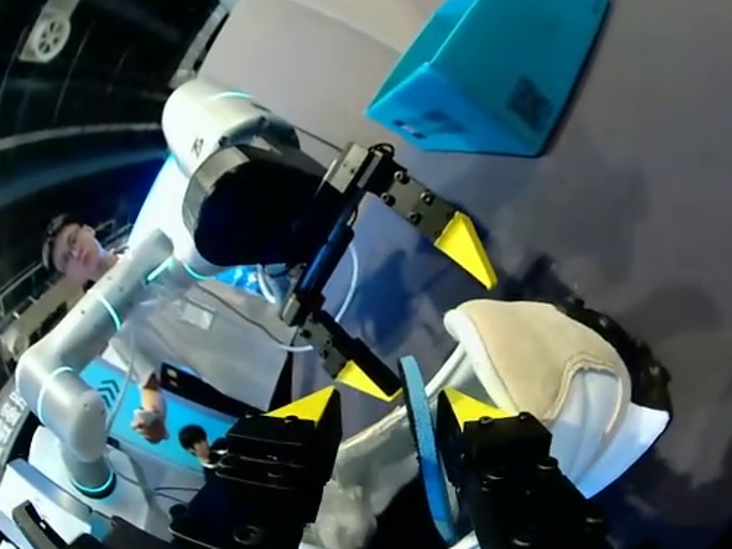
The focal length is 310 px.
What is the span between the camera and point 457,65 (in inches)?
8.33

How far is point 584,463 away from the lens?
8.0cm

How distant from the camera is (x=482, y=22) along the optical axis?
7.67 inches

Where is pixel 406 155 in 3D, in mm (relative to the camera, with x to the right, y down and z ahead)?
(91, -277, 678)

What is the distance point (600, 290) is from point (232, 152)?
0.23 meters

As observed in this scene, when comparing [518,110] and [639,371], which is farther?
[518,110]

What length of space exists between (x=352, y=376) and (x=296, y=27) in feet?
5.92

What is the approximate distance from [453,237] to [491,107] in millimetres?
175

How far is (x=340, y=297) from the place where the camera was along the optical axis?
679 millimetres

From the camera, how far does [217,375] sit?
0.84 m

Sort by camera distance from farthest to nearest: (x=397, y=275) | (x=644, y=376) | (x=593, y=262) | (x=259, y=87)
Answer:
1. (x=259, y=87)
2. (x=397, y=275)
3. (x=593, y=262)
4. (x=644, y=376)

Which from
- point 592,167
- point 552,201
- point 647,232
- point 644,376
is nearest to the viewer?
point 644,376

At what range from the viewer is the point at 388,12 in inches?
49.74

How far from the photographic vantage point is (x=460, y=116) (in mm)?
287

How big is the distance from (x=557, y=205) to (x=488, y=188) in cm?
11.5

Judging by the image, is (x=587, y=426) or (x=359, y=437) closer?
(x=587, y=426)

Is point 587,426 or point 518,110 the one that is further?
point 518,110

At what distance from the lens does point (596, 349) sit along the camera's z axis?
0.269 ft

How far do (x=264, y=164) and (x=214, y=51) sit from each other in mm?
1892

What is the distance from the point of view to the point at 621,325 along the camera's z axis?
0.435ft

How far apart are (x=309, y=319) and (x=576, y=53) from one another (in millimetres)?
379

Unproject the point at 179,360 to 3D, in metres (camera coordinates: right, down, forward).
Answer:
(-0.574, 0.259, 0.792)

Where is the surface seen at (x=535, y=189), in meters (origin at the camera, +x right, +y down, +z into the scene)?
(0.156, -0.080, 0.248)
